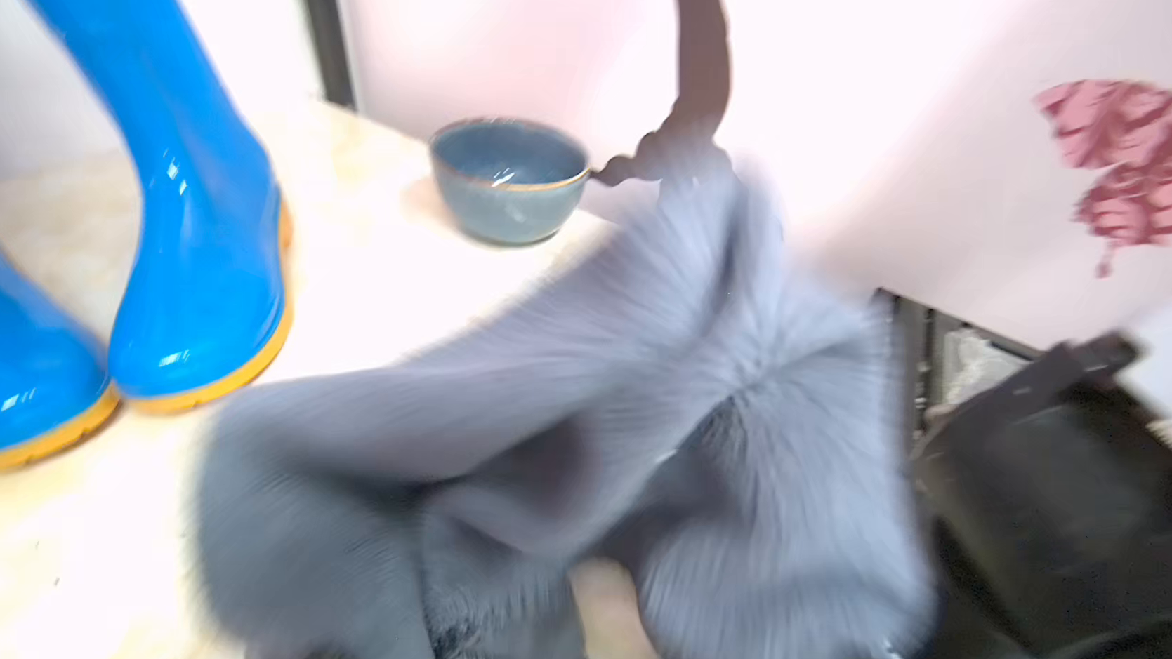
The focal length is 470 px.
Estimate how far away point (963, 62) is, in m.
0.341
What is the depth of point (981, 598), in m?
0.177
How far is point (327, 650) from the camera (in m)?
0.085
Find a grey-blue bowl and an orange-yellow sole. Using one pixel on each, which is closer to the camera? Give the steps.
Grey-blue bowl: at (511, 168), depth: about 47.7 cm
Orange-yellow sole: at (188, 400), depth: about 27.0 cm
Depths: 27.0 < 47.7
Answer: orange-yellow sole
